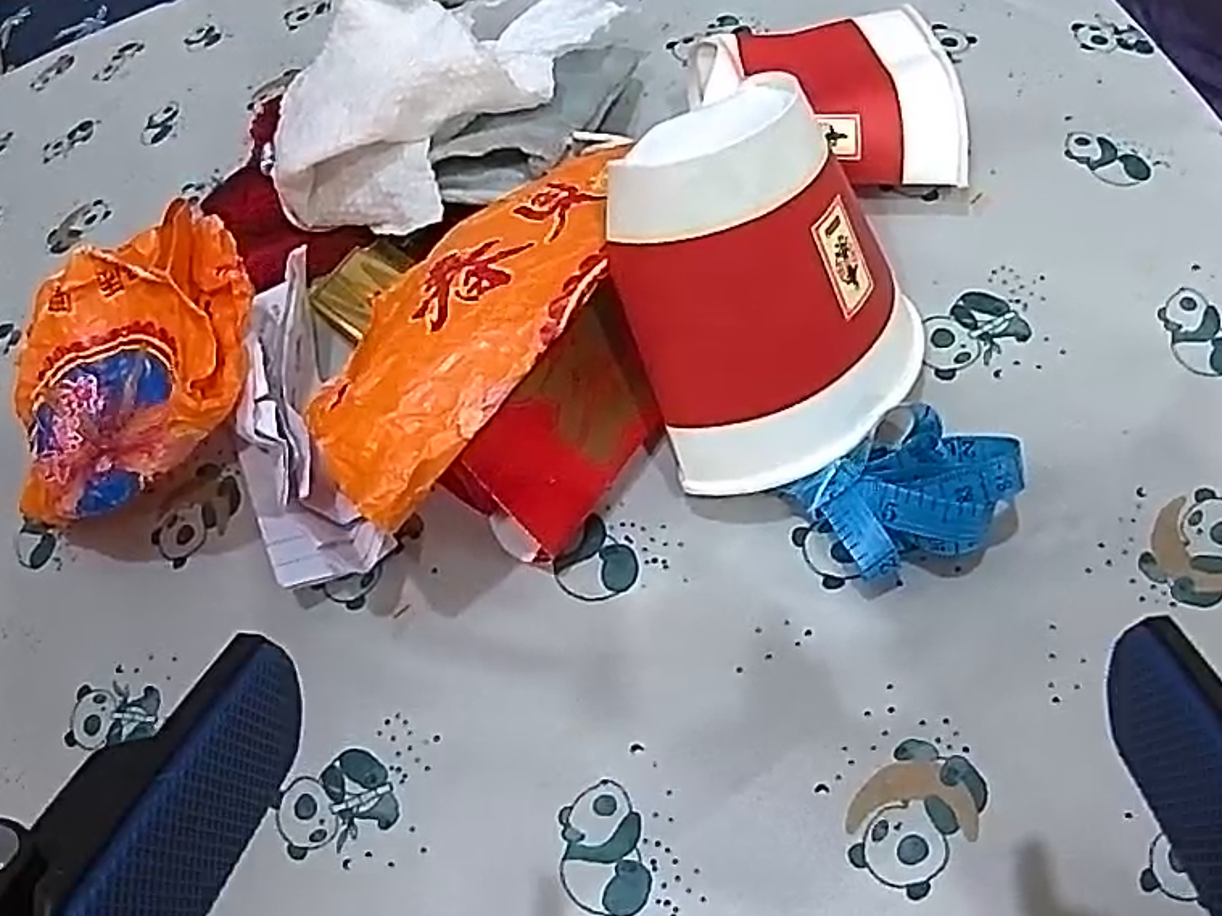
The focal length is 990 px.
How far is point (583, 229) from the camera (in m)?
0.248
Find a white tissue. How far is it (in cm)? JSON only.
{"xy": [392, 78], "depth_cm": 30.7}
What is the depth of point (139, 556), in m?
0.277
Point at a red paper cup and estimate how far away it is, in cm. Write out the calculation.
Location: (768, 317)
Edges: (660, 125), (831, 461)
Size in the image = sqrt((831 - 660)**2 + (461 - 125)**2) = 377 px
Real size ~ 9.2 cm
Depth = focal length * real size / size in the image = 990 * 9.2 / 377 = 24.2 cm
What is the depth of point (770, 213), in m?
0.221
